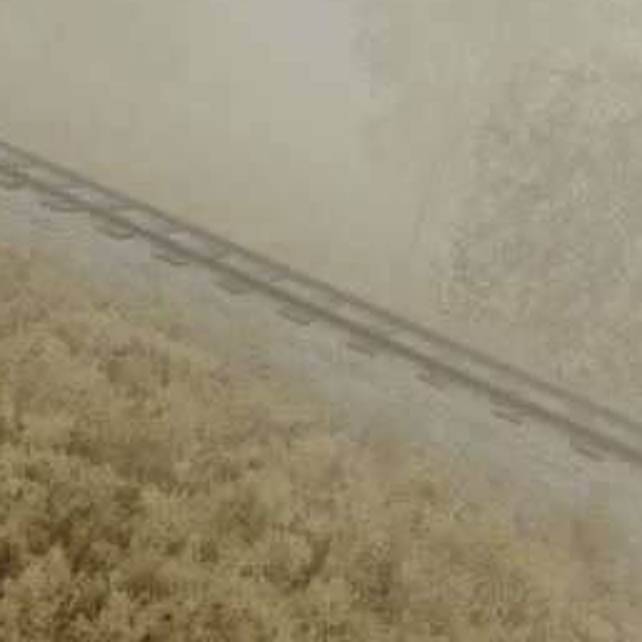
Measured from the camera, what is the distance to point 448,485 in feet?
28.3

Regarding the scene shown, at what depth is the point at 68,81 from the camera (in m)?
33.8

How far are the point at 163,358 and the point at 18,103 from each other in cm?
1561

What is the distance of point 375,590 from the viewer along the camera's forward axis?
6724mm

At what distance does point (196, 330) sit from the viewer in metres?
9.47

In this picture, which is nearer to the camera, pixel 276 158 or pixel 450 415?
pixel 450 415

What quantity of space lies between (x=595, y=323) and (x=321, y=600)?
9893 millimetres

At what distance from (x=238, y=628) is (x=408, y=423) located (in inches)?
181

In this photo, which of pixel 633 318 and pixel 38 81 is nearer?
pixel 633 318

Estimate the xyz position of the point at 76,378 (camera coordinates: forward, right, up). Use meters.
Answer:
(7.15, -2.25, -0.51)

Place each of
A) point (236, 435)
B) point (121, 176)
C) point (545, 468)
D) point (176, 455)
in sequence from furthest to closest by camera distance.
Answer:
point (121, 176) > point (545, 468) > point (236, 435) > point (176, 455)

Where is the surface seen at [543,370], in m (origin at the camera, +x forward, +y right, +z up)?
(15.28, 4.04, -0.88)

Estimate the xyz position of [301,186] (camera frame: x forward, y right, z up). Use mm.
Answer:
(27609, -773, 4731)

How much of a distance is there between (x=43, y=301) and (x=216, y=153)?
2007 cm

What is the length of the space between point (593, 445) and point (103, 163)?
1313 cm

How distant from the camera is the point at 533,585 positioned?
22.6 ft

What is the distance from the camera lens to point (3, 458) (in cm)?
529

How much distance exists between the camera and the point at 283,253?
16.6m

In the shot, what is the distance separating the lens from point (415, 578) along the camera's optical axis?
20.9ft

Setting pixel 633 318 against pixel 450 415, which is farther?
pixel 633 318

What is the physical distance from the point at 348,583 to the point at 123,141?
1946 centimetres

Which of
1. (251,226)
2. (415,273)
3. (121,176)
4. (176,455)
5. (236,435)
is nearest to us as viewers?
(176,455)

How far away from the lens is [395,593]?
651cm
